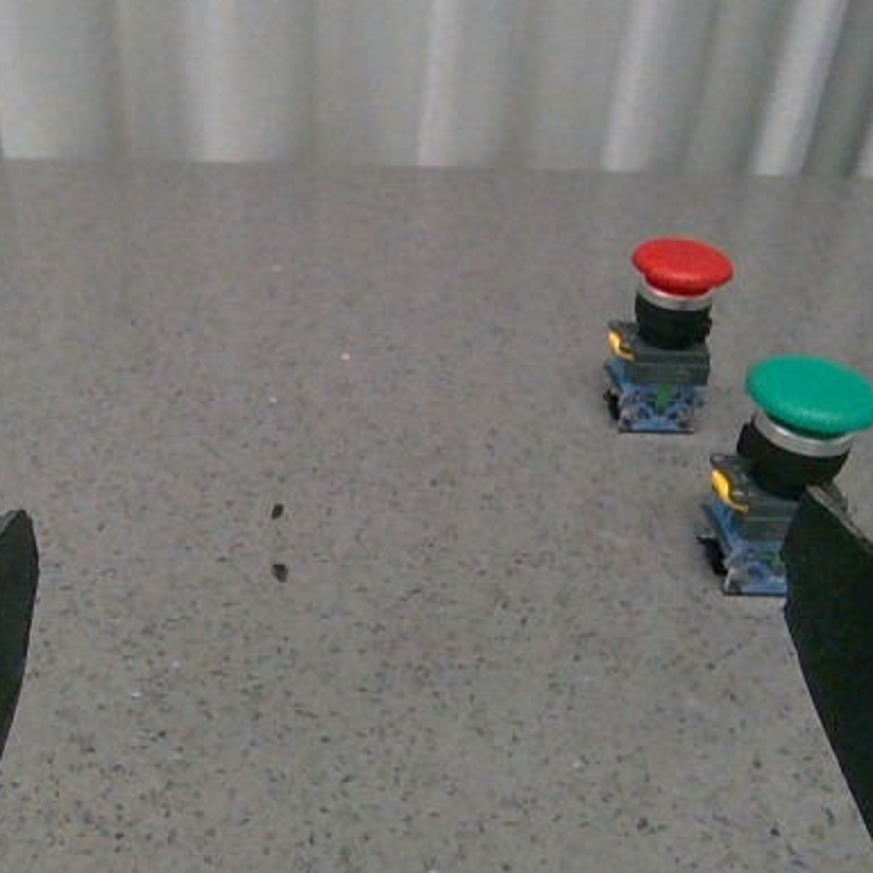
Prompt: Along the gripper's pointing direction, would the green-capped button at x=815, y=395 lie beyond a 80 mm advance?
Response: Yes

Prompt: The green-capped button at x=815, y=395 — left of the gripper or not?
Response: No

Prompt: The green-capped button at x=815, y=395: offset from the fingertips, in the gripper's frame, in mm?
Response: 144 mm to the right, 81 mm down, 150 mm forward

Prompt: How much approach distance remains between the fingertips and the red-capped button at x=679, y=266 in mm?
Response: 243 mm

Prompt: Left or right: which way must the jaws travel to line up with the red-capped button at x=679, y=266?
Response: Right

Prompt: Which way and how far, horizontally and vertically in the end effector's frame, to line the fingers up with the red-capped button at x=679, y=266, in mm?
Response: 135 mm to the right, 81 mm down

